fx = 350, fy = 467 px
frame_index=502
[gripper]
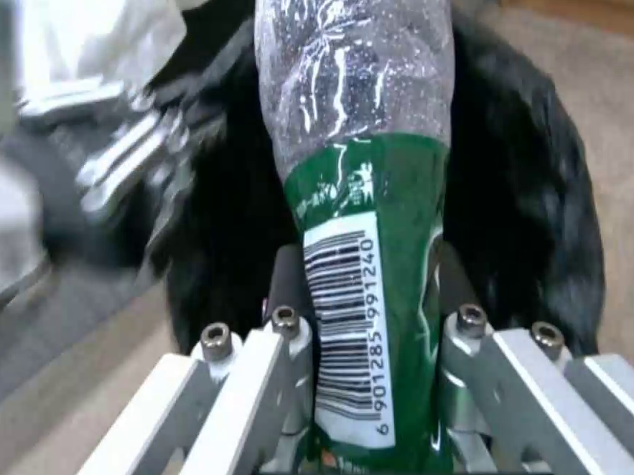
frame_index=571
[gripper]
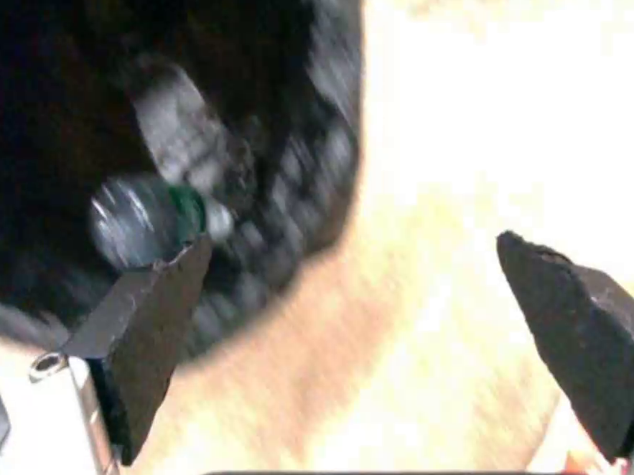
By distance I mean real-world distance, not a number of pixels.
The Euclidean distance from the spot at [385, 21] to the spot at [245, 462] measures 64.4 cm.
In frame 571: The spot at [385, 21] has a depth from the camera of 70.6 cm.
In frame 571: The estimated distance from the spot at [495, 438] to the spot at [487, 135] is 34.3 cm.
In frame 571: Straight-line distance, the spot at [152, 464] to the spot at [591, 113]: 71.2 cm.
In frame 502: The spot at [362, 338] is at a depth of 8.7 cm.
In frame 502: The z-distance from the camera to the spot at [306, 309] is 9.7 cm.
